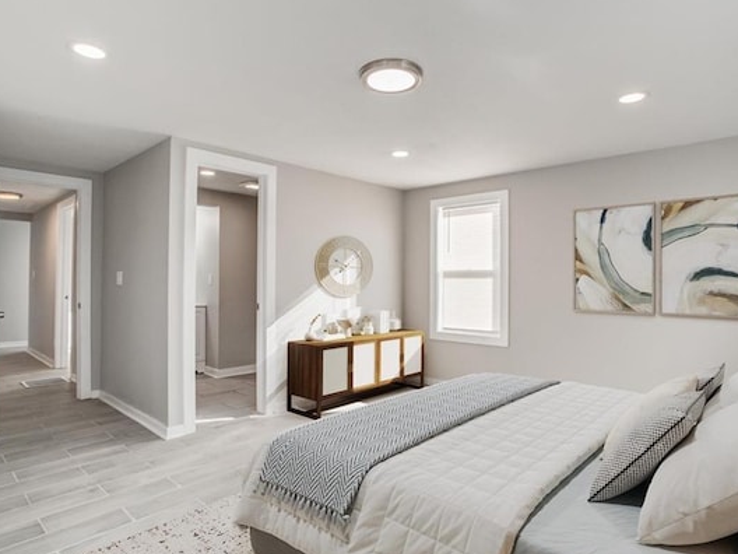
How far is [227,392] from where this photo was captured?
5.14 metres

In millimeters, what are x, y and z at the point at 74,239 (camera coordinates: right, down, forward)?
(-3144, -396, 4934)

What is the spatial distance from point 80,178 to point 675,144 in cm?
558

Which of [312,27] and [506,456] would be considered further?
[312,27]

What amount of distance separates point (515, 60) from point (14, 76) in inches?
109

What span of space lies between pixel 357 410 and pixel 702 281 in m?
3.05

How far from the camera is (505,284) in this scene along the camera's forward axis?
188 inches

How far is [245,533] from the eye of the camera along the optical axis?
2.26 m

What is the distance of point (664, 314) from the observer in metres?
3.79

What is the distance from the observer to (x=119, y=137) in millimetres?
3716

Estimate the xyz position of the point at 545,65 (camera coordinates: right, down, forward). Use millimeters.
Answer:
(926, -1108, 2393)

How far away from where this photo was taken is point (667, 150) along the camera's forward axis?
150 inches

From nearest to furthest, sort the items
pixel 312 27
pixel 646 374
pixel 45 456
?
pixel 312 27 → pixel 45 456 → pixel 646 374

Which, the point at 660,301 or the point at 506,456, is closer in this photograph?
the point at 506,456

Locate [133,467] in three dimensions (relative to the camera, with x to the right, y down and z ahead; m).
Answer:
(-1.57, 1.27, 3.07)

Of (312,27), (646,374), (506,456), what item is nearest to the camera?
(506,456)

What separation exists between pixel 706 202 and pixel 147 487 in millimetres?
4486

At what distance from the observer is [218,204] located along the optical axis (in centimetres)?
602

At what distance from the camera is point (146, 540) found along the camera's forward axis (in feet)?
7.23

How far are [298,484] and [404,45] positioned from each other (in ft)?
6.57

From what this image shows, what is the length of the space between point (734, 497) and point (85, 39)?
9.74 feet

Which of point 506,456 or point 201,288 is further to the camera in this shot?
point 201,288

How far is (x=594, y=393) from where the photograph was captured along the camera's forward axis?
2626mm
